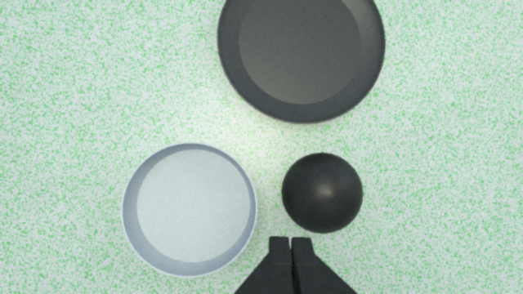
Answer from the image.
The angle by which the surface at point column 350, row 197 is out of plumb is 63°.
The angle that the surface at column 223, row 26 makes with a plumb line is 58°.
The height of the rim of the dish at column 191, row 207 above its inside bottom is 0.024 m.
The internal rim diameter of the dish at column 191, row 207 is 0.089 m.
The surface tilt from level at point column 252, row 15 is 0°.
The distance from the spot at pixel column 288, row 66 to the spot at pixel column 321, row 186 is 0.107 m.
